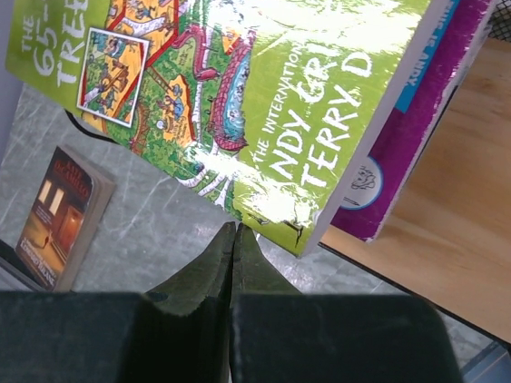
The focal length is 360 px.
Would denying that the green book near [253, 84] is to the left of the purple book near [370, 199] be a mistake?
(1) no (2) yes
(2) yes
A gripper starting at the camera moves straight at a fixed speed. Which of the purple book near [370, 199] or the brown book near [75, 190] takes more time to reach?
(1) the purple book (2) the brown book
(2) the brown book
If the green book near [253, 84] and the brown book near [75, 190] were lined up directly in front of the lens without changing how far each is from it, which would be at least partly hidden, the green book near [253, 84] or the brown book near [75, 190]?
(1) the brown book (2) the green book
(1) the brown book
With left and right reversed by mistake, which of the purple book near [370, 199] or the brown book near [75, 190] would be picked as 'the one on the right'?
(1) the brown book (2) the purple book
(1) the brown book
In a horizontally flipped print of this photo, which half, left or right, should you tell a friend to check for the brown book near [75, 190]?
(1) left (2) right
(2) right
